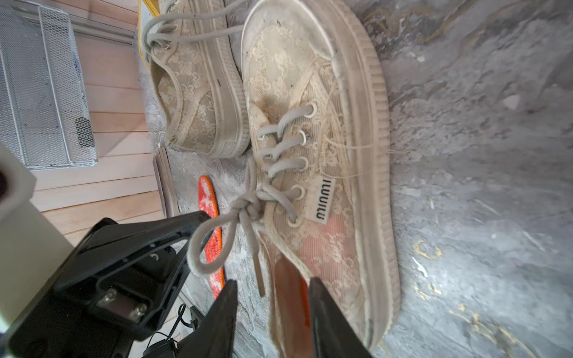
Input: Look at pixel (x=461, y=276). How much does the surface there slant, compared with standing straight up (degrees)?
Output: 90
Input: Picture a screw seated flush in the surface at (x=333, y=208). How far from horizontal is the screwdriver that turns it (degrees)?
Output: 40
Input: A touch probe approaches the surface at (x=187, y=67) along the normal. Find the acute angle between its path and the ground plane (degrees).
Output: 23
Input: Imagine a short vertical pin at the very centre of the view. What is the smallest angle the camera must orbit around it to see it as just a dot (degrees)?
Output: 45
